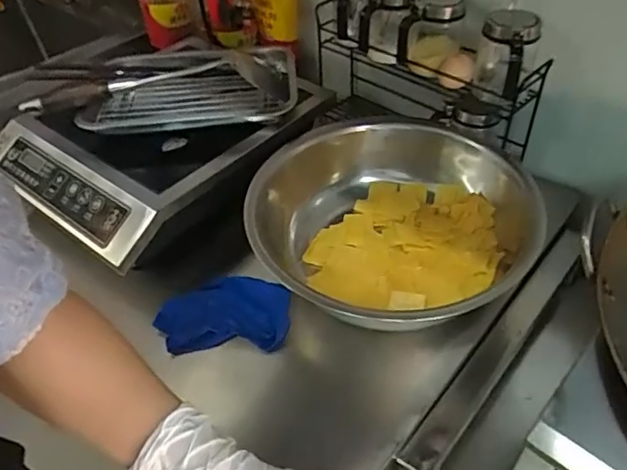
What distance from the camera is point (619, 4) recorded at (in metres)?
0.641

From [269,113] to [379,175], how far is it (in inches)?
7.31

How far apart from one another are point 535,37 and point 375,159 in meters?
0.275

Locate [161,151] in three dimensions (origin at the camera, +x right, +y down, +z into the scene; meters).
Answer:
(-0.215, -0.119, 0.782)

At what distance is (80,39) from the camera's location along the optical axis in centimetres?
142.4

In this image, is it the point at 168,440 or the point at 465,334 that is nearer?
the point at 168,440

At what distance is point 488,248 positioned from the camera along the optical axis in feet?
2.265

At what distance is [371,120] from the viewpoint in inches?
31.45

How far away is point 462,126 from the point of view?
779mm

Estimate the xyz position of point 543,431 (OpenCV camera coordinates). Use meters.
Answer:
(0.212, 0.182, 0.480)

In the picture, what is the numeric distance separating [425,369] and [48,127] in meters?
0.638

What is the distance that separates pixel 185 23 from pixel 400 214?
0.689 meters

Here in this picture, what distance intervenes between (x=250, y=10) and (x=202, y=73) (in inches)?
9.64

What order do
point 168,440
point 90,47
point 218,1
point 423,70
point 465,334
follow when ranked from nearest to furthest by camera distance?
1. point 168,440
2. point 465,334
3. point 423,70
4. point 218,1
5. point 90,47

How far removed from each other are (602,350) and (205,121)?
23.33 inches

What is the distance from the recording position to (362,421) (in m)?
0.671

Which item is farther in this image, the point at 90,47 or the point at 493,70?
the point at 90,47

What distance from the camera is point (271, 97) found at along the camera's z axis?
82.4 centimetres

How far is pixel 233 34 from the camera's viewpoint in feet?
3.316

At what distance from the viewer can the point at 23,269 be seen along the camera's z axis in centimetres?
29.6

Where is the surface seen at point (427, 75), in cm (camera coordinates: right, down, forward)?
(16.9, -23.6, 78.0)

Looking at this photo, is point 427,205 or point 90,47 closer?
point 427,205

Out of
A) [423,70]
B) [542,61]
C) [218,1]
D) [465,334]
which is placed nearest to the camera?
[465,334]
